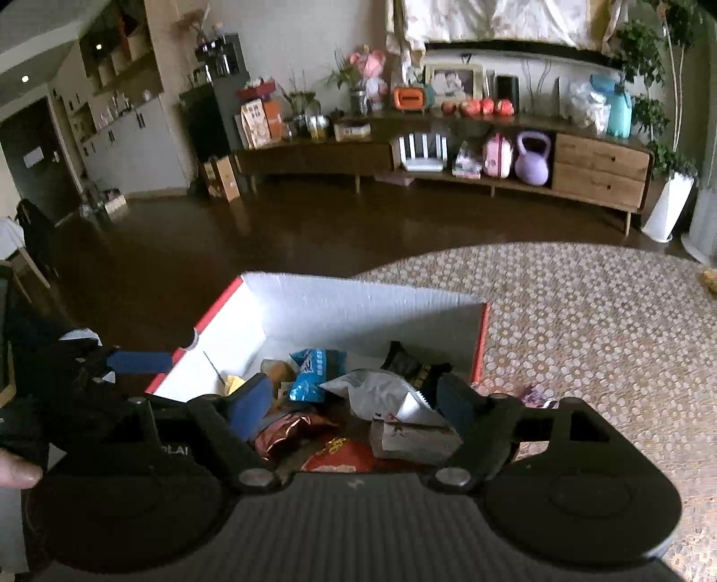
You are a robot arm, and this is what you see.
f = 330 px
[INFO] depth to the patterned table at <583, 323>: 37cm
[INFO] the spot at <639, 367> distance from viewpoint: 30cm
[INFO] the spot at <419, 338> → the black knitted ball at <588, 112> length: black knitted ball not visible
[INFO] true distance the spot at <191, 211> to the spot at <153, 190>: 103cm
[INFO] dark packet pixel: <412, 365>
